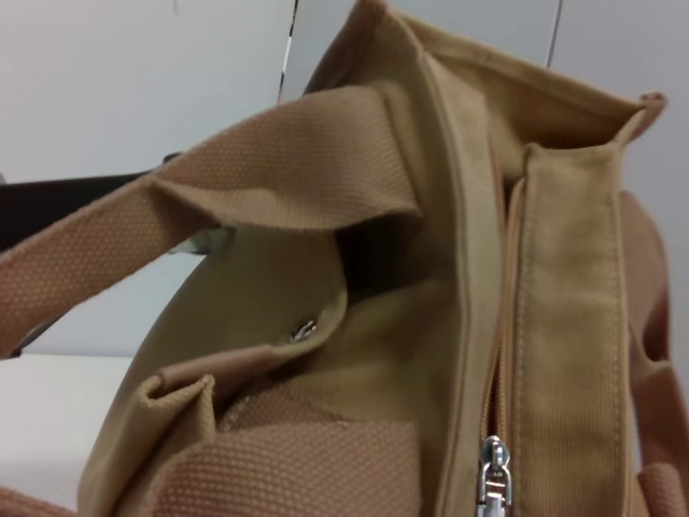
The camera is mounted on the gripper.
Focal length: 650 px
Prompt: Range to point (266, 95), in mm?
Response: about 833 millimetres

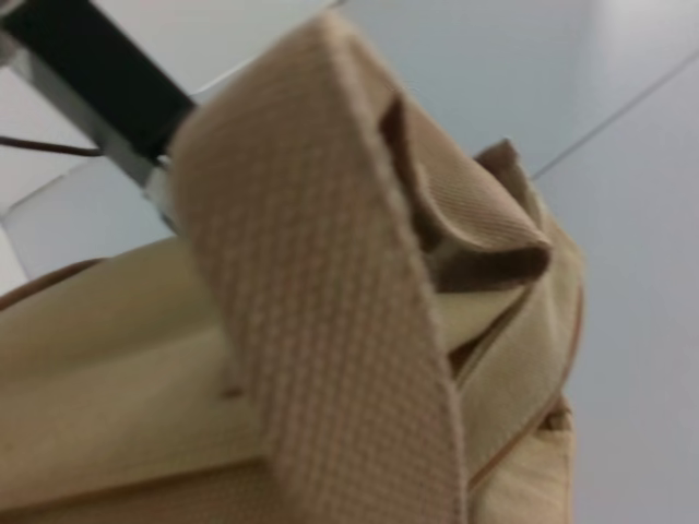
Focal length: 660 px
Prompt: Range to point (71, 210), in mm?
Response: about 765 millimetres

